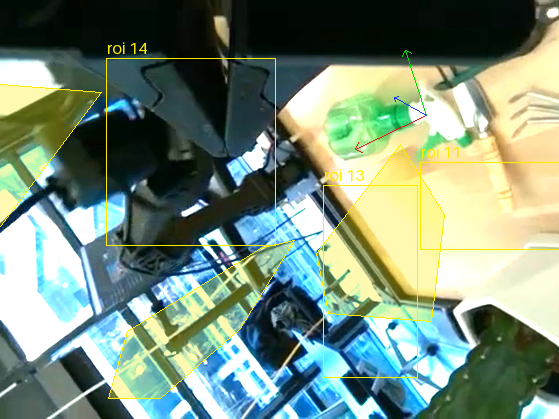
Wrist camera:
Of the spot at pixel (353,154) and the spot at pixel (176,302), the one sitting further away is the spot at pixel (176,302).
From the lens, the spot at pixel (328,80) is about 23.5 inches away.
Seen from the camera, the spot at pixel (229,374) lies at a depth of 128.4 inches.
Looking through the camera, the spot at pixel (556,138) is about 14.8 inches away.
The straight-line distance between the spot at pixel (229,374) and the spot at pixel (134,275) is 89.3 inches.
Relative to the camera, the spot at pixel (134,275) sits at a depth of 52.5 inches.
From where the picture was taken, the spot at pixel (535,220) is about 17.8 inches away.
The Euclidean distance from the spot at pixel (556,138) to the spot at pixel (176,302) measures 122.8 inches.
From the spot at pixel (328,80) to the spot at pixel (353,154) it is 5.8 inches.
